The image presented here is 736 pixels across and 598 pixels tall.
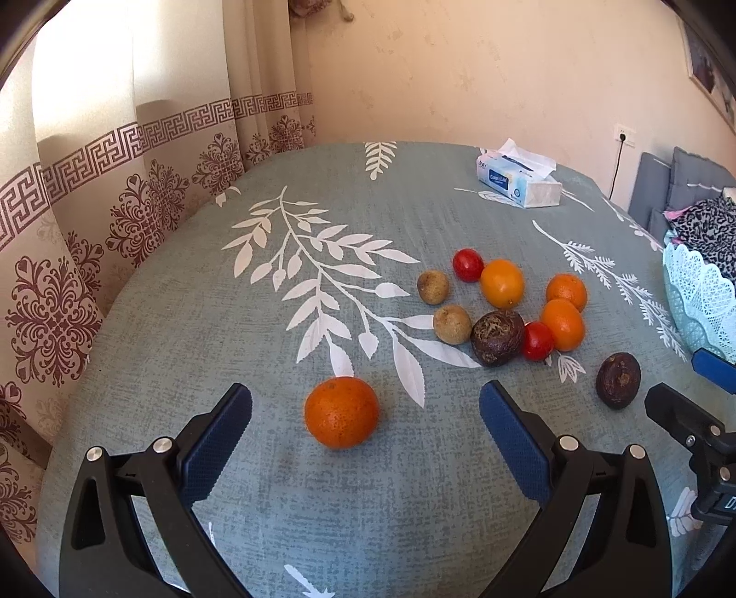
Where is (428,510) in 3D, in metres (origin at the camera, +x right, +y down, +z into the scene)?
(0.032, 0.103, 0.111)

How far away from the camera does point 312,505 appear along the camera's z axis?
115mm

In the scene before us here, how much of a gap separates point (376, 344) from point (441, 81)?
3.710 feet

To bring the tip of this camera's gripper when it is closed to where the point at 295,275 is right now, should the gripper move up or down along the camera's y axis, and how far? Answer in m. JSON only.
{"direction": "up", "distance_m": 0.061}

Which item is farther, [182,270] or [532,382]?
[182,270]

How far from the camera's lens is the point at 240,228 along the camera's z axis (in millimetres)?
311

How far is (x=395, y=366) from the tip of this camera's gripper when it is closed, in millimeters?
52

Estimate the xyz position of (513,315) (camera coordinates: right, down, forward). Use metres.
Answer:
(0.099, 0.008, 0.171)

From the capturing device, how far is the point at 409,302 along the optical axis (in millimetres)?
224

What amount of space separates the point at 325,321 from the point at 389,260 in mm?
92

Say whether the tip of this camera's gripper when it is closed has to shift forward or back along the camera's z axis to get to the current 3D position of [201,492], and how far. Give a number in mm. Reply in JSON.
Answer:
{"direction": "back", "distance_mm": 70}

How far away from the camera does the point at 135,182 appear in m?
0.242

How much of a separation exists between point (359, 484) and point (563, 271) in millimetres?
275

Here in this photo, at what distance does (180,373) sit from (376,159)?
46.0 cm

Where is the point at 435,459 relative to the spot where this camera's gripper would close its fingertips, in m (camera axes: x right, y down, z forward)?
(0.038, 0.048, 0.001)

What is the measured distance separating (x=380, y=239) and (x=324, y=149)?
0.347 m

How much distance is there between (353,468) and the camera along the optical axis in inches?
5.16

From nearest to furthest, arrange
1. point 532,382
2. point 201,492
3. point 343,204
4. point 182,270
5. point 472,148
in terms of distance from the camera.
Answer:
point 201,492
point 532,382
point 182,270
point 343,204
point 472,148

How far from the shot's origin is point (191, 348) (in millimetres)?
188

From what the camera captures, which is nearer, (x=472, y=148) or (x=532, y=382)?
(x=532, y=382)

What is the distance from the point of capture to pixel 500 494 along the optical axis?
112 millimetres

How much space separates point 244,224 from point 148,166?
239 millimetres

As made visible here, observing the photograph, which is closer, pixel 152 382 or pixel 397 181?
pixel 152 382

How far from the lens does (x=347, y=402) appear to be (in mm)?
127

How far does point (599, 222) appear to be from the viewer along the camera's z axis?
0.330 m

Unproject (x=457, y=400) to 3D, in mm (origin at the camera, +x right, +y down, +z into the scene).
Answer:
(56, 59, 160)

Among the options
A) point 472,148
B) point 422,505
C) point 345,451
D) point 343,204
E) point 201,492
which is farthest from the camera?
point 472,148
